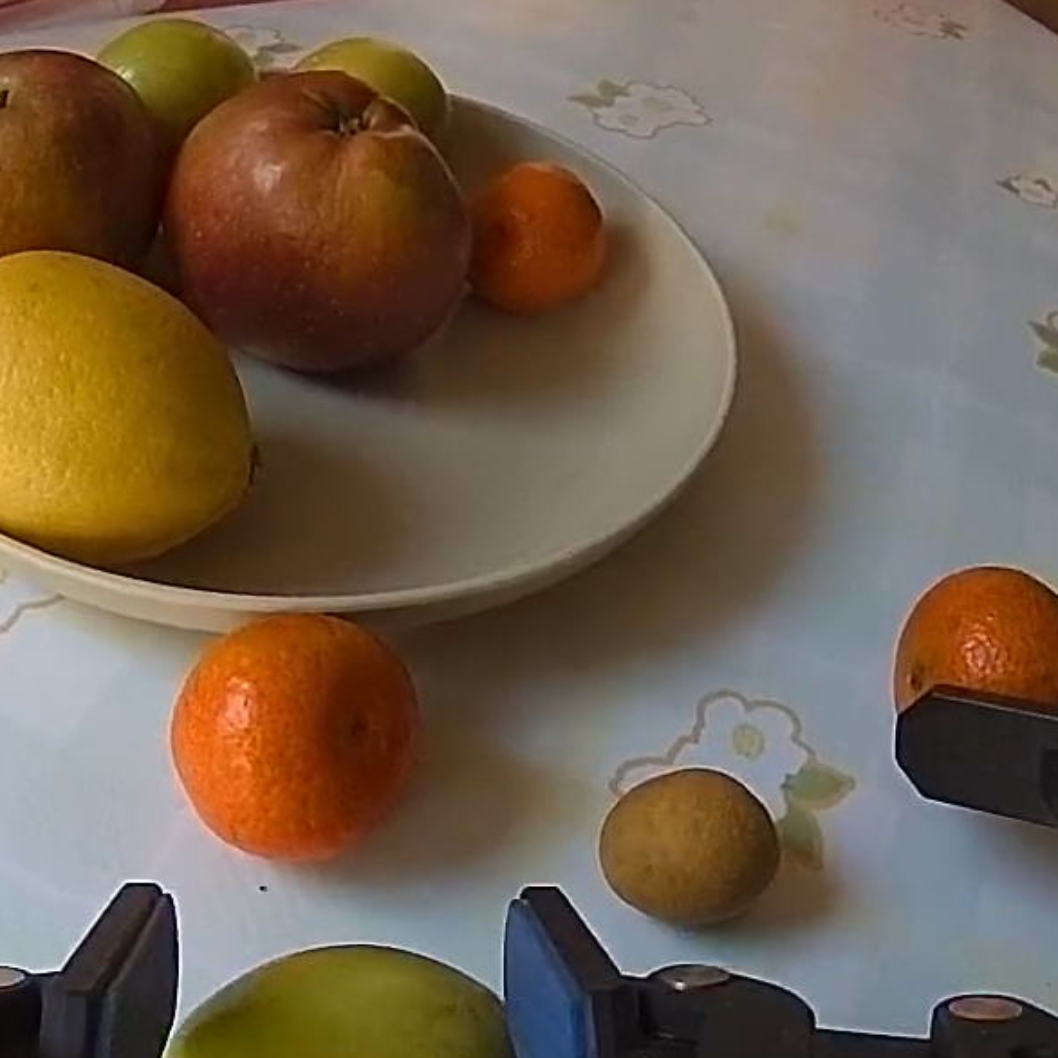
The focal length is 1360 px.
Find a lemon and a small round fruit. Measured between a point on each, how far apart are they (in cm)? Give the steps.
Lemon: at (69, 407), depth ≈ 21.8 cm
Small round fruit: at (686, 845), depth ≈ 20.0 cm
Offset across the image ≈ 11.9 cm
Depth offset = 21.8 - 20.0 = 1.8 cm
Straight-line distance = sqrt(offset across the image^2 + depth offset^2) = sqrt(11.9^2 + 1.8^2) = 12.0 cm
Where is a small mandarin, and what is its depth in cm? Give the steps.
Position in the image: (537, 233)
Opposite edges: (538, 161), (538, 315)
Size in pixels = 315 - 161 = 154 px
Real size ≈ 3.6 cm
Distance from the camera = focal length * real size / size in pixels = 1360 * 3.6 / 154 = 31.8 cm
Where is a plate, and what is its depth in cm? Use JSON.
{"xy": [645, 389], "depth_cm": 28.7}
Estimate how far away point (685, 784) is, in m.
0.205
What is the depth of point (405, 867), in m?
0.218
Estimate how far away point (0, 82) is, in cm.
26.9
